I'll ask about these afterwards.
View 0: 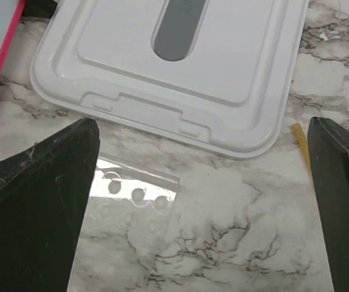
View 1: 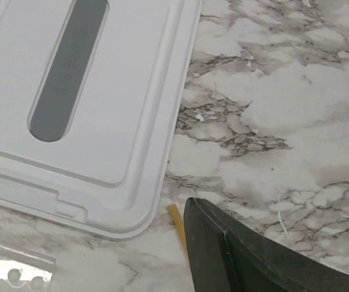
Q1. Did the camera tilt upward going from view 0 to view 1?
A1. yes

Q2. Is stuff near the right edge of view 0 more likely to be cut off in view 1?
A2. no

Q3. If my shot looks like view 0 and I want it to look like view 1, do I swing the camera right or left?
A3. right

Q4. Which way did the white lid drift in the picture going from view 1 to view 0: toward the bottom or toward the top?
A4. toward the top

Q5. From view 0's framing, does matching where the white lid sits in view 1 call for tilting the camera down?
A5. no

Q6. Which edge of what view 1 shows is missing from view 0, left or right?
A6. right

